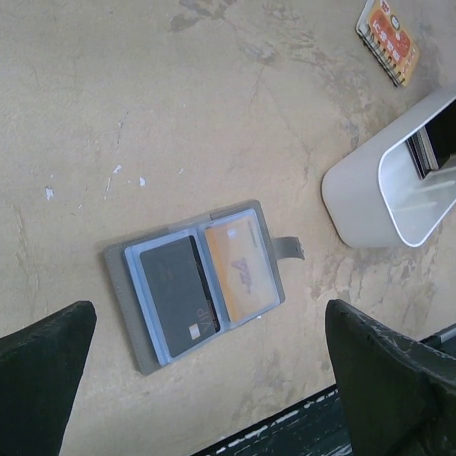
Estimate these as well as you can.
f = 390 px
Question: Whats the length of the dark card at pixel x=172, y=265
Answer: 84 millimeters.

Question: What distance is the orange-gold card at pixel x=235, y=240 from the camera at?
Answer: 346 millimeters.

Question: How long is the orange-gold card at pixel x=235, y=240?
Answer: 89 millimeters.

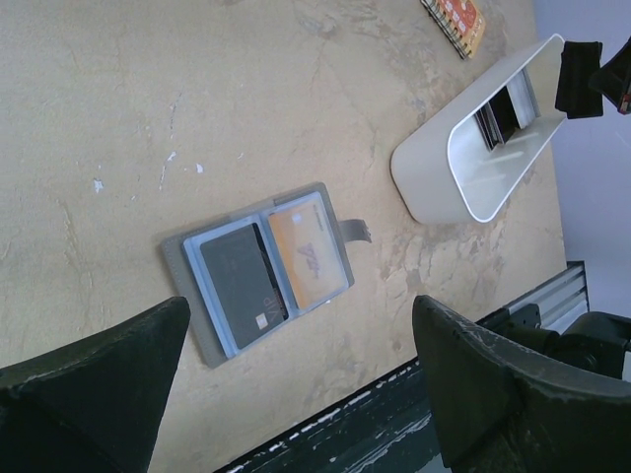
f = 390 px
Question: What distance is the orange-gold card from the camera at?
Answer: 337 millimeters.

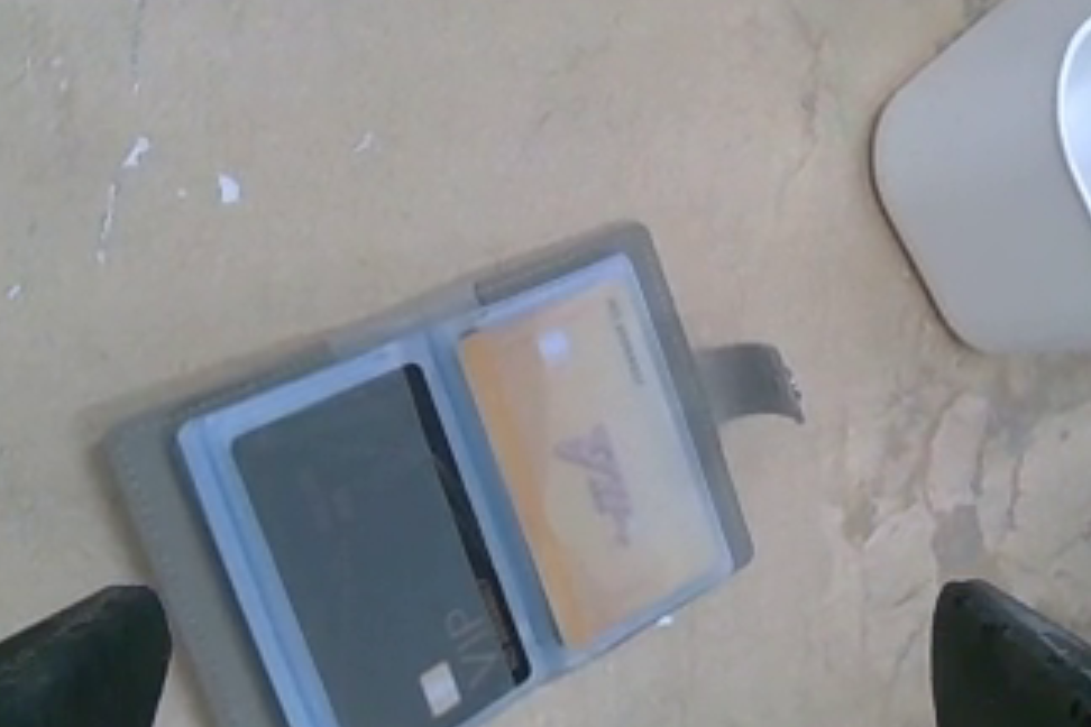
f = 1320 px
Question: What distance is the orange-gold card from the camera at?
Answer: 341 millimeters.

